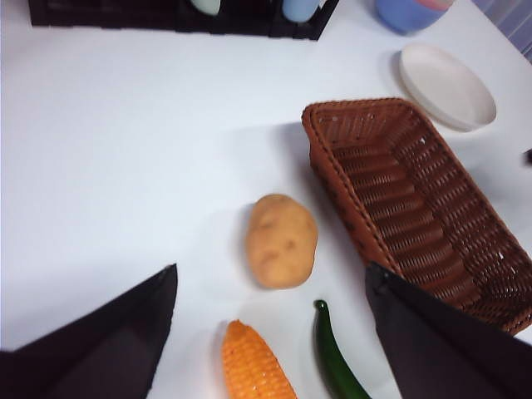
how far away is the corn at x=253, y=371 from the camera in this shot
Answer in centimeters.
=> 27.0 cm
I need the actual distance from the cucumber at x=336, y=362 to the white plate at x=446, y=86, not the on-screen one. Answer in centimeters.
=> 57.4 cm
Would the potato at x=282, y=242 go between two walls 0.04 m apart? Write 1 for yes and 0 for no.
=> 0
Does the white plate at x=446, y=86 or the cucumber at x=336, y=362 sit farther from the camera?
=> The white plate
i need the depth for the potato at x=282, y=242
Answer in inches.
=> 12.4 in
